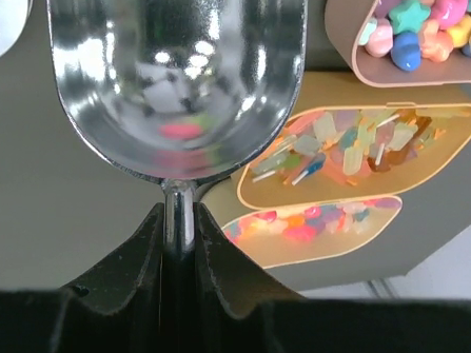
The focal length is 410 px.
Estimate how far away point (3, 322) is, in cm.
3.2
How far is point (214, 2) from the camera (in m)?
0.092
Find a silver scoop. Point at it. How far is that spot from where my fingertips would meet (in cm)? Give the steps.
Where the fingertips would meet: pixel (180, 210), depth ≈ 14.9 cm
Silver scoop: pixel (177, 53), depth ≈ 9.6 cm
Ahead = object depth - fingertip depth = 9.6 - 14.9 = -5.3 cm
Right of the fingertips ≈ 0.1 cm
Down from the fingertips ≈ -4.4 cm
Distance = √(ahead² + right² + down²) = √((-5.3)² + 0.1² + (-4.4)²) = 6.9 cm
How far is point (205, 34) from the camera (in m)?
0.094
